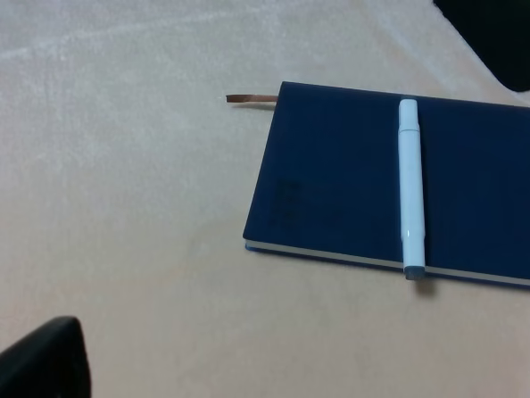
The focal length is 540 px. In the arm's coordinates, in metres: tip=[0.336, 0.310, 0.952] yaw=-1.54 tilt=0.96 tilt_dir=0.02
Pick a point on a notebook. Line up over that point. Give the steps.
Notebook: pixel (330, 178)
Going straight down, the gripper lands: below the image
Offset right in the image ≈ 0.030 m
Offset up in the image ≈ 0.192 m
Image right, in the arm's axes = (cos(yaw), sin(yaw)) = (cos(-1.54), sin(-1.54)) = (0.031, -1.000)
Image up, in the arm's axes = (-sin(yaw), cos(yaw)) = (1.000, 0.031)
Move = offset right · image right + offset up · image up = 0.030 · (0.031, -1.000) + 0.192 · (1.000, 0.031) = (0.193, -0.024) m
Goal = tip + move = (0.336, 0.310) + (0.193, -0.024) = (0.529, 0.286) m
Distance to move = √(0.193² + (-0.024)²) = 0.194 m
Lined up already (within 0.02 m)? 0.194 ≥ 0.02, so no
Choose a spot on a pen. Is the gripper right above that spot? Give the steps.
Pen: pixel (409, 187)
Going straight down, the gripper lands: below the image
Offset right in the image ≈ 0.082 m
Offset up in the image ≈ 0.175 m
Image right, in the arm's axes = (cos(yaw), sin(yaw)) = (cos(-1.54), sin(-1.54)) = (0.031, -1.000)
Image up, in the arm's axes = (-sin(yaw), cos(yaw)) = (1.000, 0.031)
Move = offset right · image right + offset up · image up = 0.082 · (0.031, -1.000) + 0.175 · (1.000, 0.031) = (0.178, -0.077) m
Goal = tip + move = (0.336, 0.310) + (0.178, -0.077) = (0.514, 0.233) m
Distance to move = √(0.178² + (-0.077)²) = 0.194 m
Lined up (within 0.02 m)? 0.194 ≥ 0.02, so no
